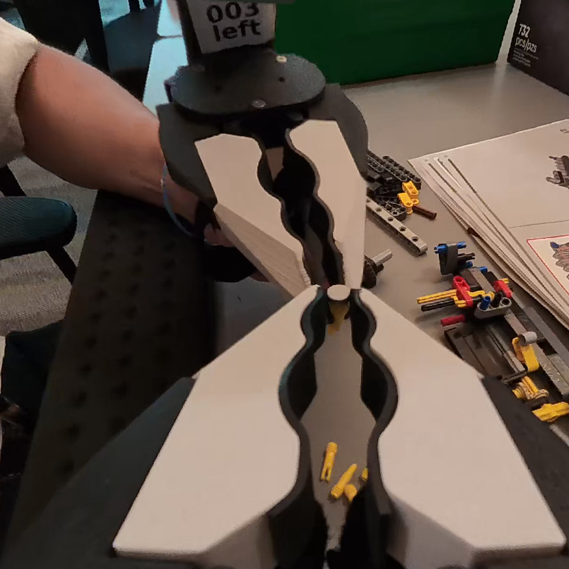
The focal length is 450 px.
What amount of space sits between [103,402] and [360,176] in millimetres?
193

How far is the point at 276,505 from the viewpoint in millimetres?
66

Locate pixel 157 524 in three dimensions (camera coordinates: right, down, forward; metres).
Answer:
(-0.018, 0.036, 0.066)

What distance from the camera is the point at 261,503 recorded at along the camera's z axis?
67 mm

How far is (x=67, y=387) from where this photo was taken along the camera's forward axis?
28.2 centimetres

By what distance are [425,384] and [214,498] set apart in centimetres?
4.7

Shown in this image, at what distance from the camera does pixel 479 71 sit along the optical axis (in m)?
0.56

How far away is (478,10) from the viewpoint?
526mm

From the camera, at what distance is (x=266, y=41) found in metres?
0.25

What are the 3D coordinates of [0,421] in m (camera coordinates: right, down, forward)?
(-0.194, 0.100, 0.333)

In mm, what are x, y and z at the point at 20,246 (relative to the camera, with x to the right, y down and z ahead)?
(-244, -29, 475)

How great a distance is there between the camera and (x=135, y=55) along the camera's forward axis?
53.46 inches

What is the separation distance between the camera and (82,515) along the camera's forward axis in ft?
0.23

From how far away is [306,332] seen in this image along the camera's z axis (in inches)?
4.41
